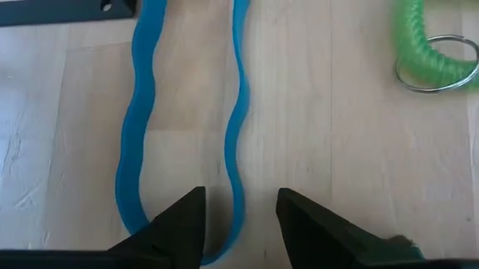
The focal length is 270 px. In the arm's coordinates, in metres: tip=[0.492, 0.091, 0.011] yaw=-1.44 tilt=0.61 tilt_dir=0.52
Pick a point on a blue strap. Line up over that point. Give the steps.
Blue strap: at (149, 29)
Spot straight below the gripper: (241, 199)
Error right in the picture ≈ -0.036 m
Error up in the picture ≈ 0.071 m
Picture right, in the arm's axes = (cos(yaw), sin(yaw)) = (cos(-1.44), sin(-1.44)) = (0.130, -0.991)
Picture up, in the arm's axes = (-sin(yaw), cos(yaw)) = (0.991, 0.130)
Move = error right × picture right + error up × picture up = -0.036 × (0.130, -0.991) + 0.071 × (0.991, 0.130) = (0.066, 0.045) m
New position = tip + move = (0.492, 0.091) + (0.066, 0.045) = (0.558, 0.136) m
Length of the move = √(0.066² + 0.045²) = 0.080 m
Lined up before moving (within 0.02 m)? 0.080 ≥ 0.02, so no
